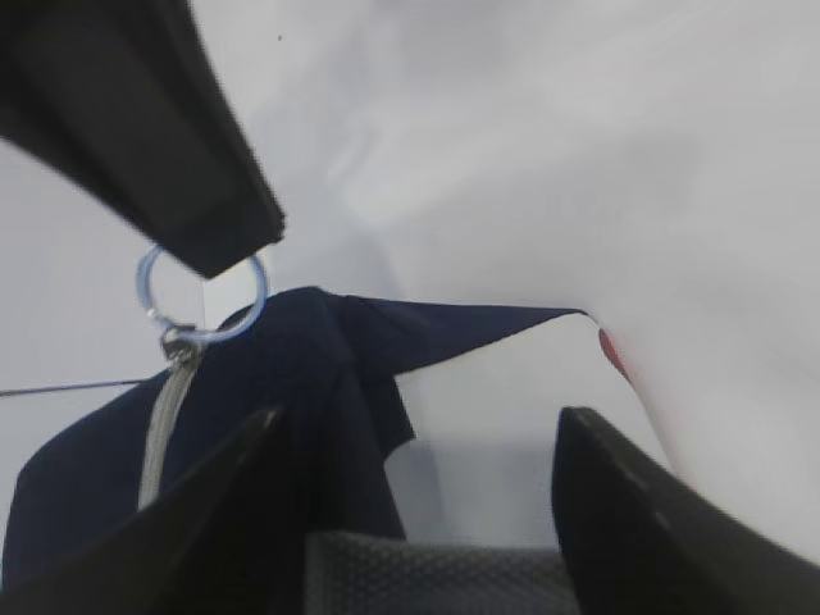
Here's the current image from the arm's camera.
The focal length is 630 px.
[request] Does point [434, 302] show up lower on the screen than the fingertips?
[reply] no
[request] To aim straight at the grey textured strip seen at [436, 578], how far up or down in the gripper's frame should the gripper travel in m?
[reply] 0.014 m down
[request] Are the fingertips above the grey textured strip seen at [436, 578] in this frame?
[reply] yes
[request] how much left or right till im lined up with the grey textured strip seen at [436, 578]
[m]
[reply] 0.002 m to the right
